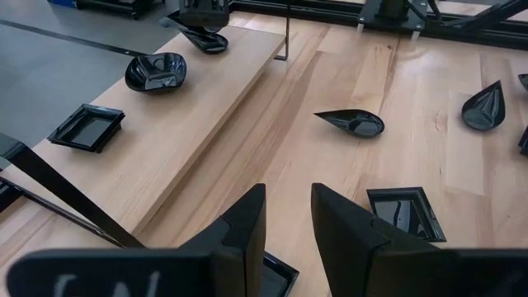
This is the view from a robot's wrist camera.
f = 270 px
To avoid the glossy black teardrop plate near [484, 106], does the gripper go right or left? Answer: left
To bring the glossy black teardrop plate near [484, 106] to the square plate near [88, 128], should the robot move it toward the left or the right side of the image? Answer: left
